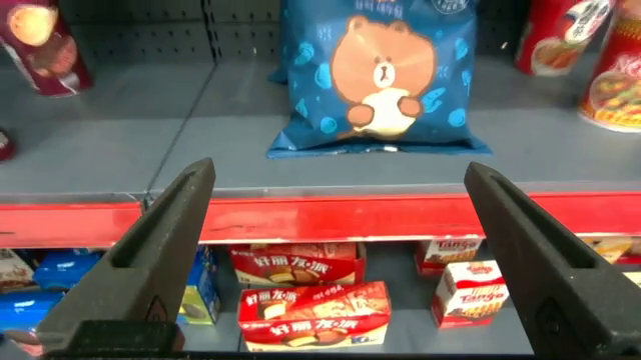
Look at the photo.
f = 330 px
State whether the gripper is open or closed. The gripper is open, with its two fingers spread wide apart.
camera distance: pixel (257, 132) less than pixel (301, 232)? nope
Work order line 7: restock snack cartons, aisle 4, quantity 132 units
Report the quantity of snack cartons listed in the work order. The work order lists 132 units of snack cartons.
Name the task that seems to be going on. Picking or stocking packaged goods on shelves
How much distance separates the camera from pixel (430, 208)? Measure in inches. 11 inches
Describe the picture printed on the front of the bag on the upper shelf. It shows a brown cartoon bear with a pale belly on a blue background.
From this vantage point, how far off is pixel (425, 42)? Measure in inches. 12 inches
